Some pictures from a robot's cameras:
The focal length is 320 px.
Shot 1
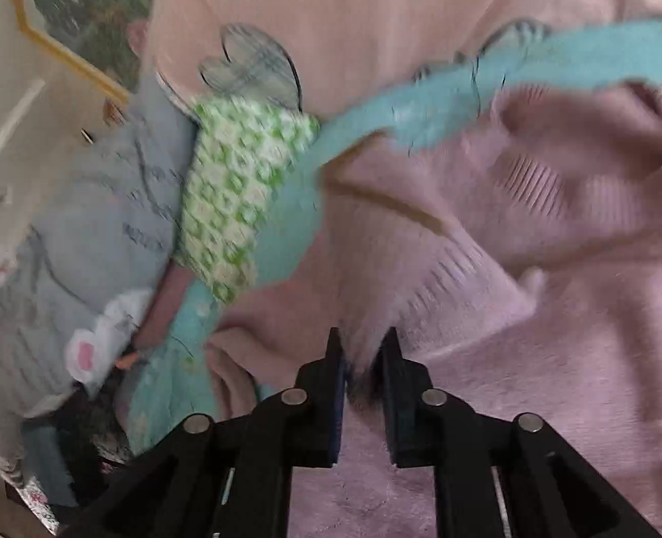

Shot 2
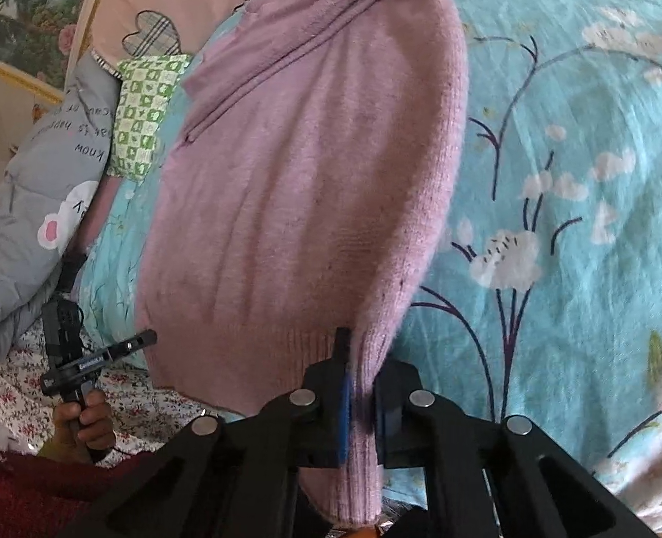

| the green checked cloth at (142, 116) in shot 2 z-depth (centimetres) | 66.2 |
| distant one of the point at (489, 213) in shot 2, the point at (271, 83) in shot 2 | point at (271, 83) in shot 2 |
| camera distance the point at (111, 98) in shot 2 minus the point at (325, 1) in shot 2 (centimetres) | 41.6 |
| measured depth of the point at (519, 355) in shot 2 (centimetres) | 8.9 |
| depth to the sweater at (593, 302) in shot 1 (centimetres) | 12.1 |
